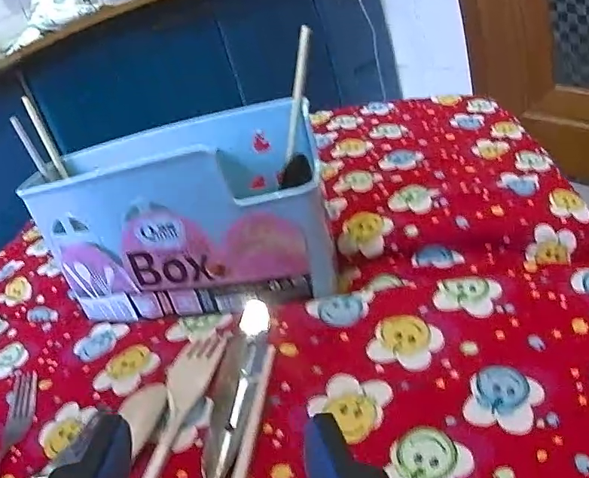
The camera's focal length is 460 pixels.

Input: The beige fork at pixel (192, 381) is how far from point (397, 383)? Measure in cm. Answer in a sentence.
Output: The actual distance between point (397, 383) and the beige fork at pixel (192, 381) is close to 11 cm.
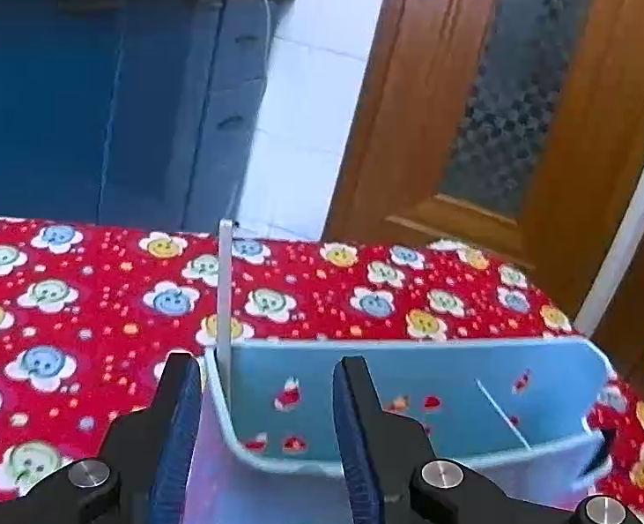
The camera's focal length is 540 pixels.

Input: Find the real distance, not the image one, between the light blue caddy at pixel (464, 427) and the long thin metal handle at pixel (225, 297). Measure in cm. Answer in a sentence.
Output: A string stretched from the light blue caddy at pixel (464, 427) to the long thin metal handle at pixel (225, 297) would measure 14 cm.
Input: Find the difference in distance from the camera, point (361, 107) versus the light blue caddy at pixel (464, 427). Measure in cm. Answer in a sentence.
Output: Depth-wise, point (361, 107) exceeds the light blue caddy at pixel (464, 427) by 128 cm.
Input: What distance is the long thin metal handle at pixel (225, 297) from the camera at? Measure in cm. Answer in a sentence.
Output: The image puts the long thin metal handle at pixel (225, 297) at a depth of 17 cm.
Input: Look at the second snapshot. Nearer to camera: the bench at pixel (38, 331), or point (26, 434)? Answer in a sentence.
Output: In the depth comparison of the bench at pixel (38, 331) and point (26, 434), the closer one is point (26, 434).
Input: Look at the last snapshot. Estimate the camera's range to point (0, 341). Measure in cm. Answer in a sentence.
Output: The image puts point (0, 341) at a depth of 28 cm.
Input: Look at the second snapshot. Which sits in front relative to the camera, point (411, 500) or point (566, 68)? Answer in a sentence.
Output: Of point (566, 68) and point (411, 500), the one nearer the lens is point (411, 500).
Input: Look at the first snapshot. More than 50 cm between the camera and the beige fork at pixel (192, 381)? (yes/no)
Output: no
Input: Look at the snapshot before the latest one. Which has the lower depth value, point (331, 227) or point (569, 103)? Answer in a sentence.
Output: Between point (569, 103) and point (331, 227), the nearer to the camera turns out to be point (331, 227).
